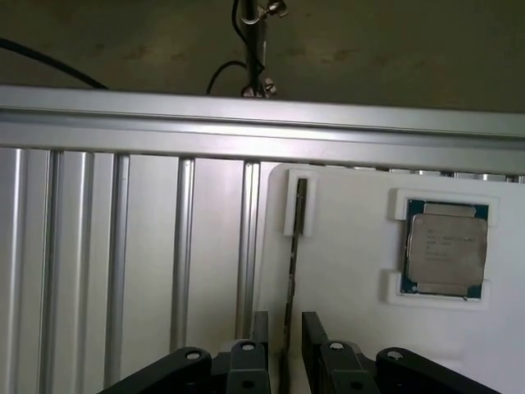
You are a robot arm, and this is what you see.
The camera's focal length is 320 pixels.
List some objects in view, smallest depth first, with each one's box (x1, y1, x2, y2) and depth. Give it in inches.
silver CPU processor: [405, 204, 488, 297], 6.9 in
white plastic tray: [256, 165, 525, 394], 7.4 in

